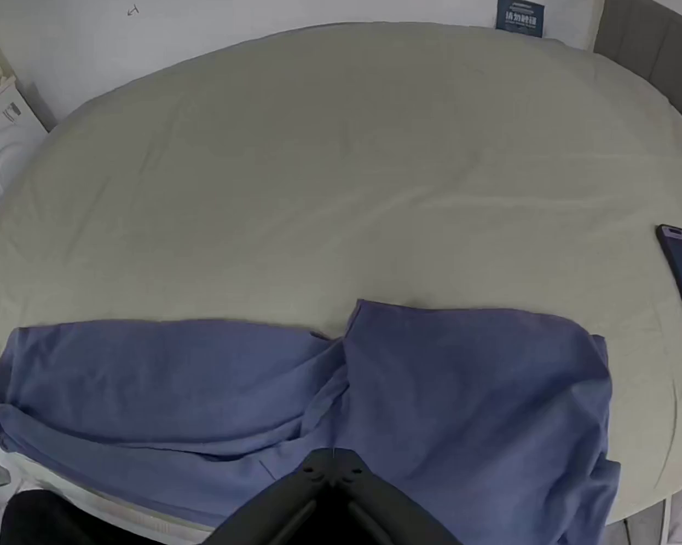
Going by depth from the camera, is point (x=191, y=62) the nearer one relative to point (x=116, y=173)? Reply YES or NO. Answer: NO
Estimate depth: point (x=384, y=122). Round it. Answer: Point (x=384, y=122) sits about 0.38 m away.
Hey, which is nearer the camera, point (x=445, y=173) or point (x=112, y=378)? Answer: Point (x=112, y=378) is closer.
